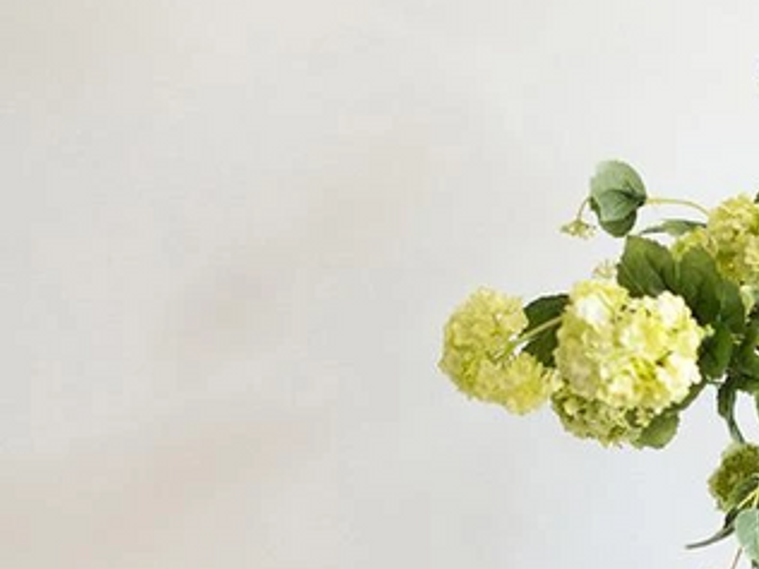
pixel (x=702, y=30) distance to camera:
2.03 metres
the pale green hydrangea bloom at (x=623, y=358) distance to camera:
1.67 metres
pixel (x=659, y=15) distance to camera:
2.03 metres
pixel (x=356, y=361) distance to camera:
2.06 metres
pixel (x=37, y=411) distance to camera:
2.06 metres
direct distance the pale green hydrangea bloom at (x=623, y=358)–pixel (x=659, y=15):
0.44 metres
